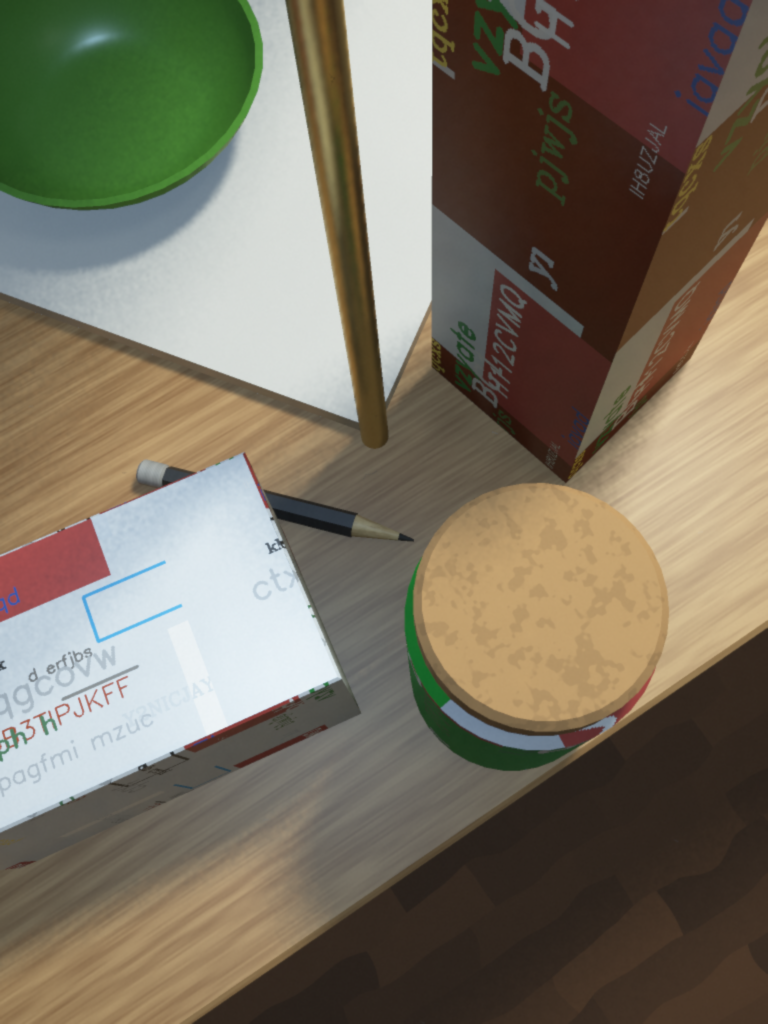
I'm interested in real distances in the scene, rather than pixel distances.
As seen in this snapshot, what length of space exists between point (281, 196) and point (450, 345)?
10.3 centimetres

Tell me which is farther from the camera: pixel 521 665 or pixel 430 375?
pixel 430 375

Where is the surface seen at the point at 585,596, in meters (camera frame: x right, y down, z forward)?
(0.046, 0.019, 0.215)

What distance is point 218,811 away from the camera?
1.000ft

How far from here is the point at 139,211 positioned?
0.37m

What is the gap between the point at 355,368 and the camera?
285 mm

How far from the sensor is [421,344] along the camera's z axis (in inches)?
13.99

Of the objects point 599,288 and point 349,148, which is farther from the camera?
point 599,288

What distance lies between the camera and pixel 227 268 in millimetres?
361

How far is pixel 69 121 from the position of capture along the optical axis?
382 mm

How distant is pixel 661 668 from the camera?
1.027ft

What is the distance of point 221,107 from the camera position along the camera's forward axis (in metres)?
0.37

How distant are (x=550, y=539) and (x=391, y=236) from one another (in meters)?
0.18

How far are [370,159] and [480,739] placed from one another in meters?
0.24

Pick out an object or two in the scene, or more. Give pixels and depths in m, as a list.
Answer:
- jar [532, 624]: 0.214 m

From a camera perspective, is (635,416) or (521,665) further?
(635,416)

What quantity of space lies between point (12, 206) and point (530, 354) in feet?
0.73

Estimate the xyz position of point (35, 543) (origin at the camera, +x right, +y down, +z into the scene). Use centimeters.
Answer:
(-9.4, 0.9, 25.7)
